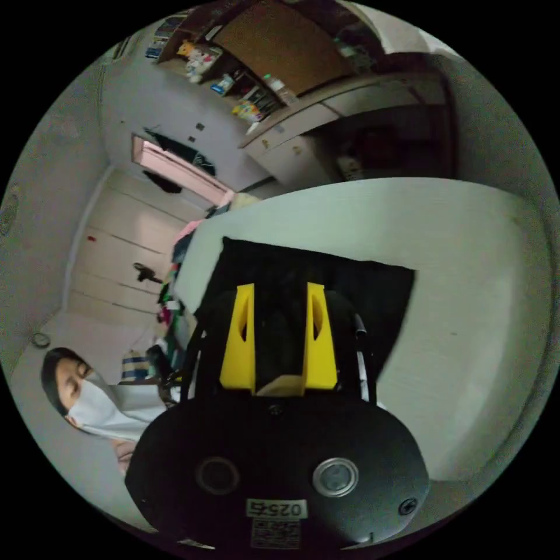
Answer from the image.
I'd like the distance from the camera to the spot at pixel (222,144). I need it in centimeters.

142 cm

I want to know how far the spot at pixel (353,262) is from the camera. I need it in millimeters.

238 mm

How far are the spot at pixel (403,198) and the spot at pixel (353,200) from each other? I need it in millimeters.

94 mm

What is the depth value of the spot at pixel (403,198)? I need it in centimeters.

20 cm

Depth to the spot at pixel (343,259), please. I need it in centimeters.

25 cm

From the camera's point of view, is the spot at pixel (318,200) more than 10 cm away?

yep

